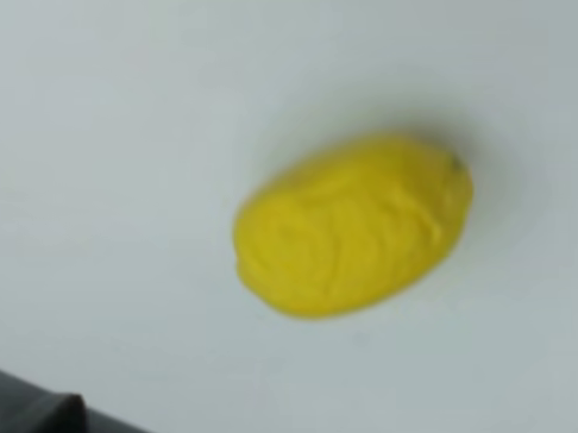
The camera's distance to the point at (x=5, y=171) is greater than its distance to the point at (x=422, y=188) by seven centimetres.
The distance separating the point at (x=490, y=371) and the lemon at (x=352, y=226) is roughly eleven centimetres.
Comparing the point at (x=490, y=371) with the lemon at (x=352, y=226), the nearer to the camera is the lemon at (x=352, y=226).
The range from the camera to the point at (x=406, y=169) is twenty-two centimetres.
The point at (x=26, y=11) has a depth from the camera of twenty-seven centimetres.
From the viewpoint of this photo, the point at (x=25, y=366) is thirty-two centimetres away.
